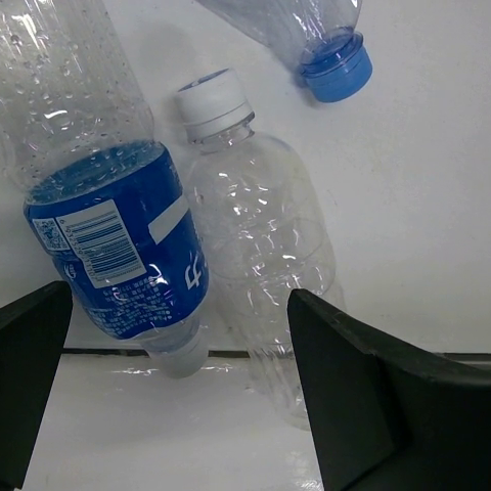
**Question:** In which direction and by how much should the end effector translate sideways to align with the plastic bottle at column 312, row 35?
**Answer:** 6.3cm to the right

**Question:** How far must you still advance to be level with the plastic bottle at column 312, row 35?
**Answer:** 12.3cm

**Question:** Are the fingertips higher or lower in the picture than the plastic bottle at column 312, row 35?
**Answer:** lower

